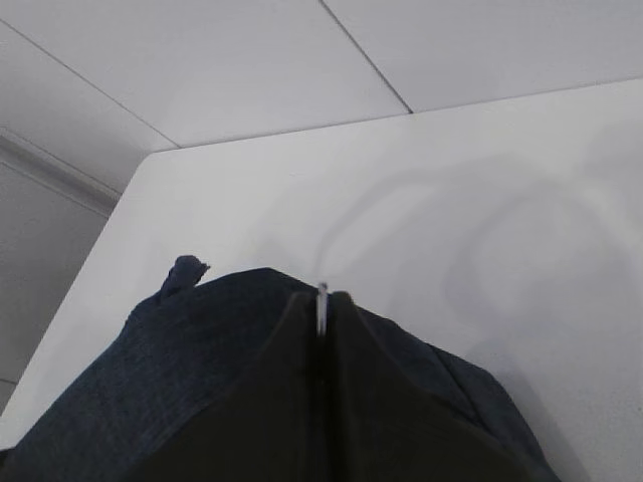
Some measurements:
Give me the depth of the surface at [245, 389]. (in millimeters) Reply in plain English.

The camera sees the surface at [245, 389] at a depth of 78 millimetres.

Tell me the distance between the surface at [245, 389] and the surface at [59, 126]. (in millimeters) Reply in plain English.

The actual distance between the surface at [245, 389] and the surface at [59, 126] is close to 797 millimetres.

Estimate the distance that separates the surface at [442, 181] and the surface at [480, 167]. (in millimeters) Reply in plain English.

The vector from the surface at [442, 181] to the surface at [480, 167] has a length of 32 millimetres.

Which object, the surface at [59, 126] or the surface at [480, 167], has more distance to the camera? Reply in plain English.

Depth comparison of the surface at [59, 126] and the surface at [480, 167]: the farther is the surface at [59, 126].

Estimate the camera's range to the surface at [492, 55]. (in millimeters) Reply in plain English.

The surface at [492, 55] is at a depth of 354 millimetres.

